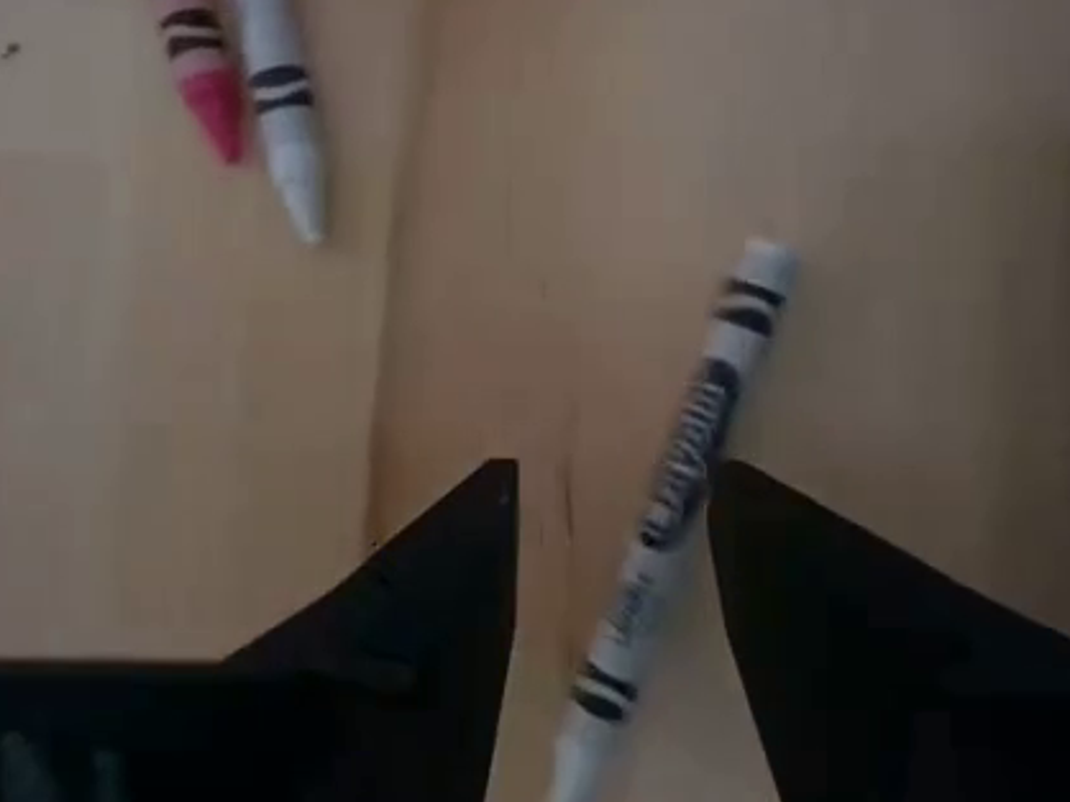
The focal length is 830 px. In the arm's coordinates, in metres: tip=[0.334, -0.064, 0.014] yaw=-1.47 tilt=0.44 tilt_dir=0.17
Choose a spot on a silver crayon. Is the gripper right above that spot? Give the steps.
Silver crayon: at (682, 488)
Spot straight below the gripper: (615, 493)
Offset right in the image: about 0.009 m
Offset up in the image: about 0.001 m
Image right, in the arm's axes = (cos(yaw), sin(yaw)) = (cos(-1.47), sin(-1.47)) = (0.101, -0.995)
Image up, in the arm's axes = (-sin(yaw), cos(yaw)) = (0.995, 0.101)
Move = offset right * image right + offset up * image up = 0.009 * (0.101, -0.995) + 0.001 * (0.995, 0.101) = (0.002, -0.009) m
Goal = tip + move = (0.334, -0.064) + (0.002, -0.009) = (0.336, -0.073) m
Distance to move = sqrt(0.002^2 + (-0.009)^2) = 0.009 m
Lined up (within 0.02 m)? 0.009 < 0.02, so yes
